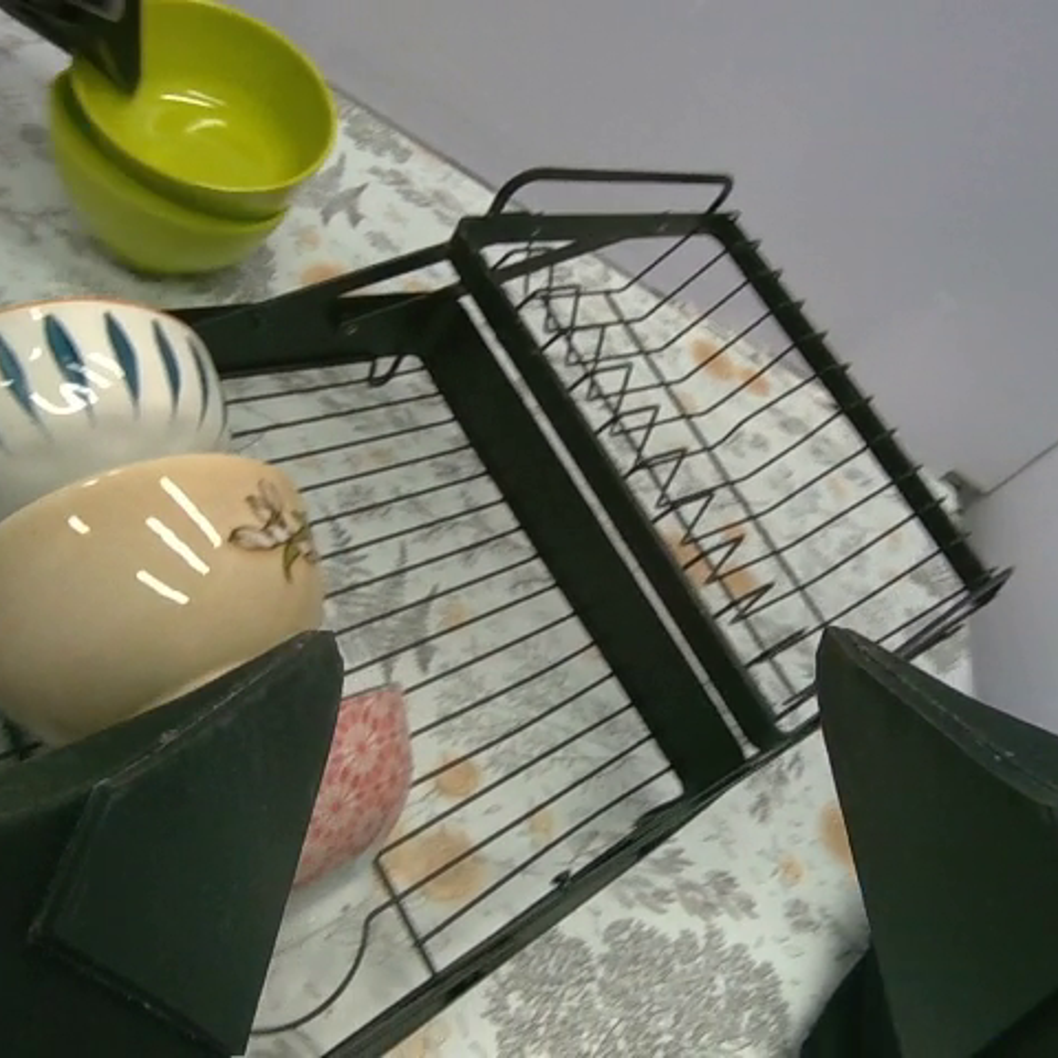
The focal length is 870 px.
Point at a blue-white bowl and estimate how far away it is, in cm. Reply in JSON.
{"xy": [34, 397], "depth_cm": 25.9}
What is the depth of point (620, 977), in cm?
37.4
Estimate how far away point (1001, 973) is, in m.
0.084
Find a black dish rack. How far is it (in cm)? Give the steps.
Location: (552, 417)
Endpoints: (276, 301), (659, 842)
Apparent span = √((659 − 276)² + (842 − 301)²) = 663 px
Actual span ≈ 28.1 cm
Depth = focal length × actual span / apparent span = 870 × 28.1 / 663 = 36.9 cm
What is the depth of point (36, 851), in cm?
6.7
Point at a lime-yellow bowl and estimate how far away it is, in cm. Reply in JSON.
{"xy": [146, 230], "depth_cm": 39.8}
